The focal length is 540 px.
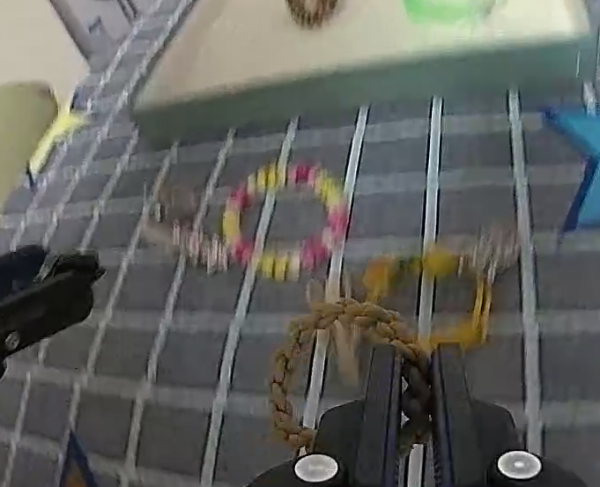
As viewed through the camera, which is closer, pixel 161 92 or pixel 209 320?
pixel 209 320

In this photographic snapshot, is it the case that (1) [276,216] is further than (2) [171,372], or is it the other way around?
(1) [276,216]

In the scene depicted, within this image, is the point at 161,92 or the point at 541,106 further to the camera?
the point at 161,92

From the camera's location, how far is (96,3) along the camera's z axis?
57.82 inches

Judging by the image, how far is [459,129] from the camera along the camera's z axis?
27.1cm

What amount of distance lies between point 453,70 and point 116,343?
227 mm

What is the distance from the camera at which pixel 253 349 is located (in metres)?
0.236

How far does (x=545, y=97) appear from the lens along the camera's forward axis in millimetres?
264

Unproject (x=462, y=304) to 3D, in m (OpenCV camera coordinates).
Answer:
(0.065, 0.025, 0.213)

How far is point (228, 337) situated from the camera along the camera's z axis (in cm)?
24.5

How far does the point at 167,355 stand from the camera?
251 millimetres

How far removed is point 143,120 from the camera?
339 millimetres

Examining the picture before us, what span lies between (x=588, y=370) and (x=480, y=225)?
8.3 cm

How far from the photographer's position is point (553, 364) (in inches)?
7.22

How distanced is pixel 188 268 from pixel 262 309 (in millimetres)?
54

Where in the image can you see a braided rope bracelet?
(302, 357)

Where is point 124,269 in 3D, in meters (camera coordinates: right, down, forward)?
(-0.100, 0.015, 0.298)

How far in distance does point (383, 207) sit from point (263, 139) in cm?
9.9
